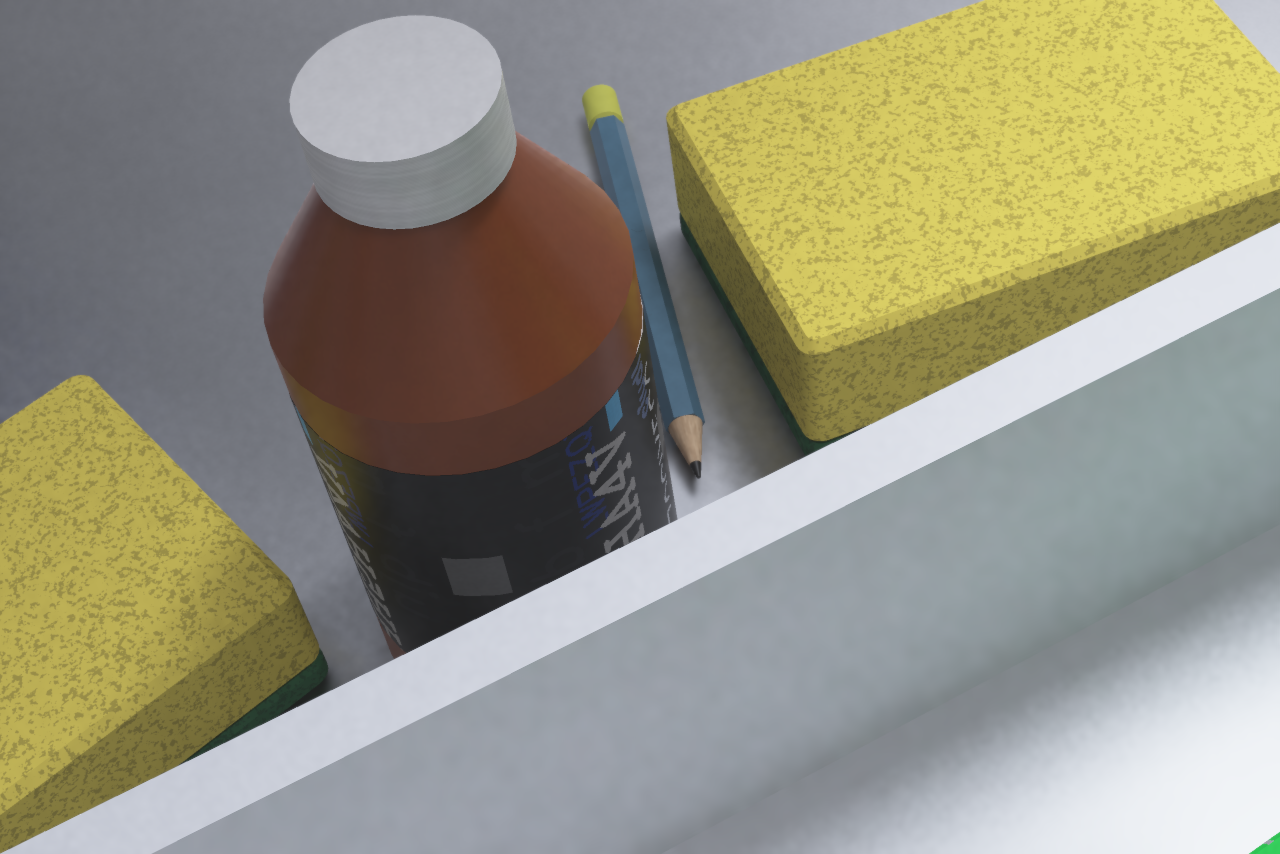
the camera and the bottle near <459, 334> less than 40 centimetres apart? Yes
Find the distance between the pencil near <650, 275> and the camera. It's 41.5 centimetres away.
distance camera the surface at <101, 806> The camera is 27.3 centimetres from the surface at <101, 806>.
Give me the range from the camera to the surface at <885, 469>. I'd say 29.3 centimetres.
What's the camera's distance to the surface at <1071, 358>? Somewhere near 30.2 centimetres.
